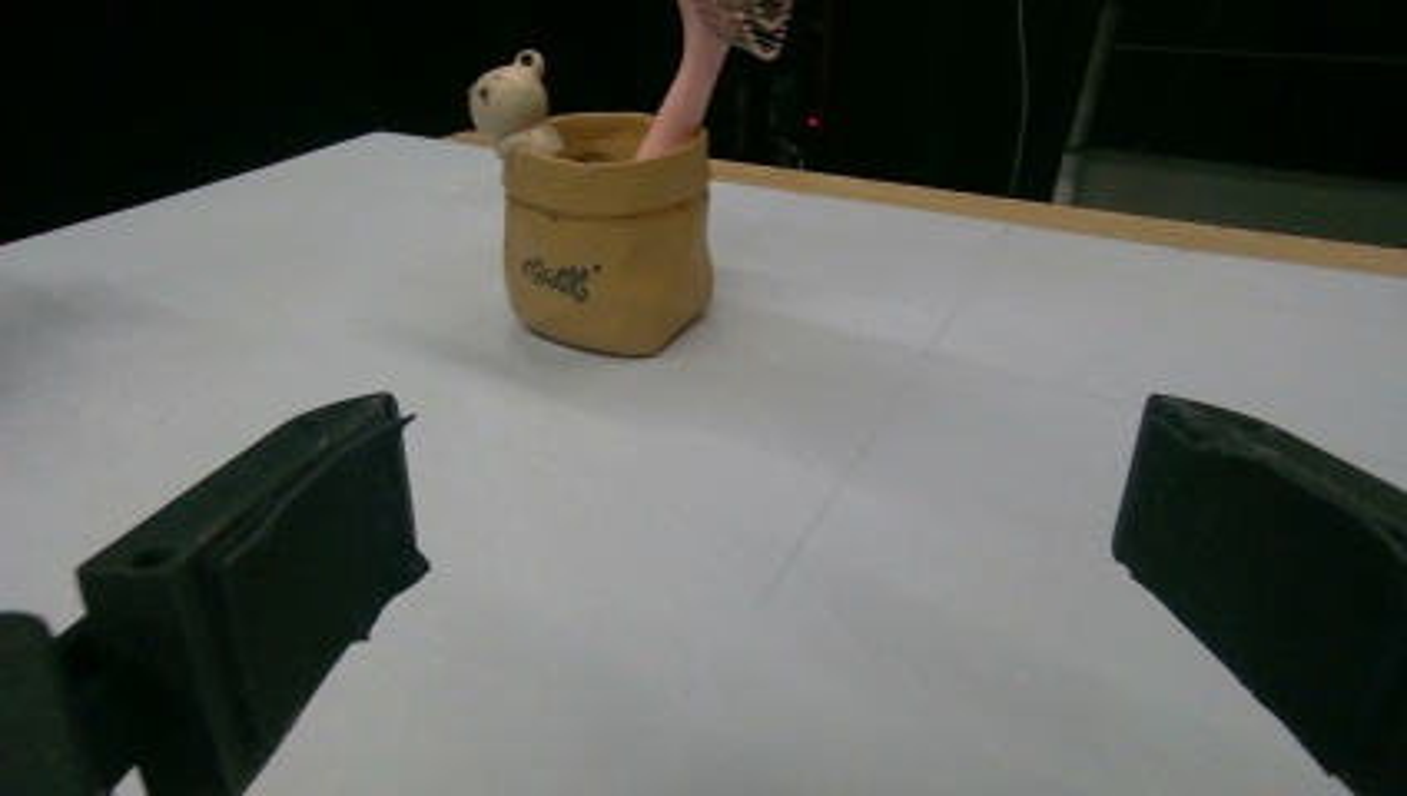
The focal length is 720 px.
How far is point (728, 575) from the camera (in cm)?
18.9
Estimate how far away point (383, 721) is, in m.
0.16
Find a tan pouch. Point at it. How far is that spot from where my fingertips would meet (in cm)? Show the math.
Where the fingertips would meet: at (758, 453), depth: about 11.2 cm
Tan pouch: at (608, 263), depth: about 25.8 cm
Ahead = object depth - fingertip depth = 25.8 - 11.2 = 14.6 cm
Right of the fingertips: about -4.2 cm
Down from the fingertips: about -5.7 cm
Total distance = sqrt(ahead^2 + right^2 + down^2) = sqrt(14.6^2 + (-4.2)^2 + (-5.7)^2) = 16.2 cm
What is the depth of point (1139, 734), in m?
0.15
